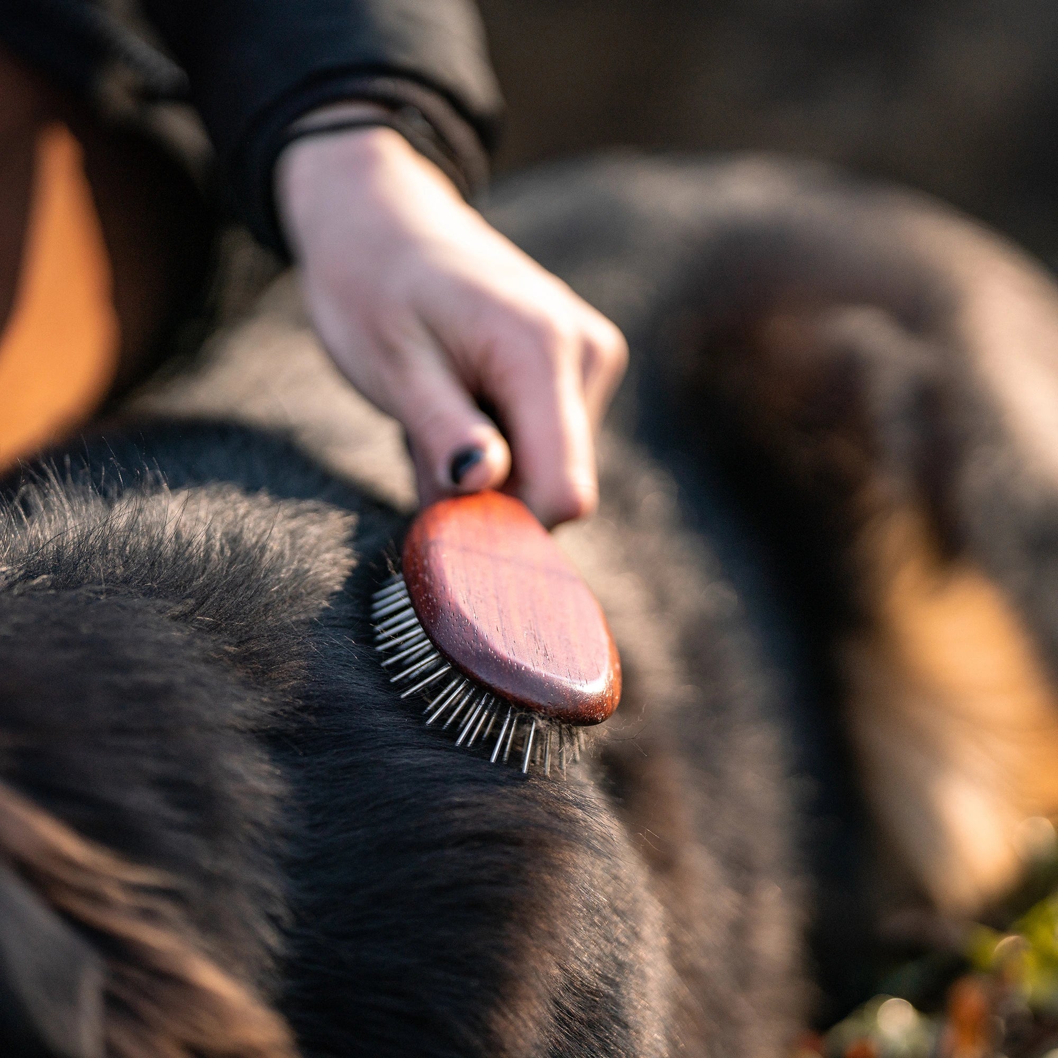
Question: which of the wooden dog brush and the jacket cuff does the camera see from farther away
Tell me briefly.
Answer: The jacket cuff is the farther one.

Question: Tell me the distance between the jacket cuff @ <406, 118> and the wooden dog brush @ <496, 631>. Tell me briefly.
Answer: Straight line: 27.4 cm.

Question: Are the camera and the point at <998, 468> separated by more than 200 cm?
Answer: no

